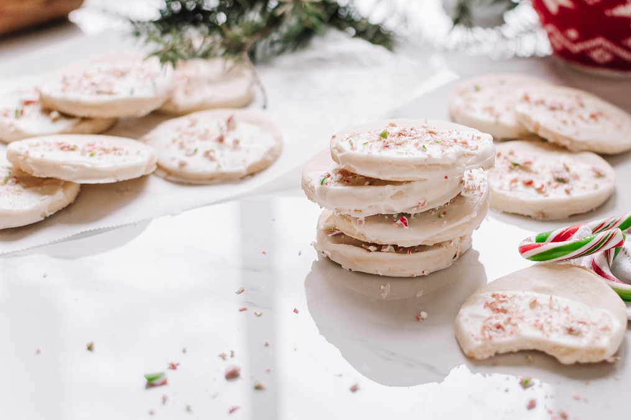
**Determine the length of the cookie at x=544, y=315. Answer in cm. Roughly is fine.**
6

